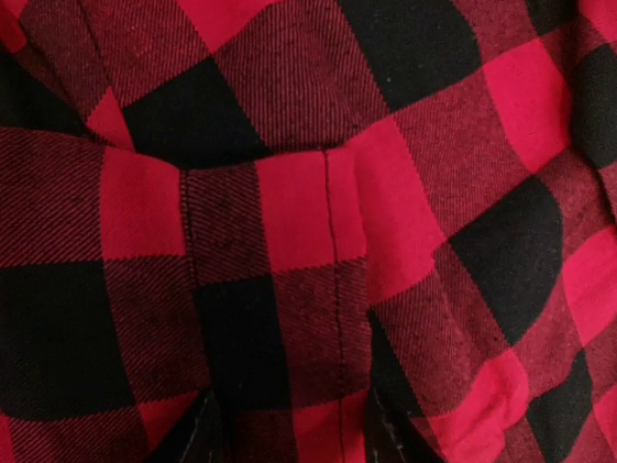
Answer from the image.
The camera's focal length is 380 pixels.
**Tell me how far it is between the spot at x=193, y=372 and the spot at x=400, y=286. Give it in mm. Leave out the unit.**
58

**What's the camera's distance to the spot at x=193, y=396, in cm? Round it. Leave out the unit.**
9

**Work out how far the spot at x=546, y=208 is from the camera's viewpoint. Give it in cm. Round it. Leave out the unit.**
10

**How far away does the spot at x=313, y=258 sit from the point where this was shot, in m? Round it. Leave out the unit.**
0.09

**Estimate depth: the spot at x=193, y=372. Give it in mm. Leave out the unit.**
88

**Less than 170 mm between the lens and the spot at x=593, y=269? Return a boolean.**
True

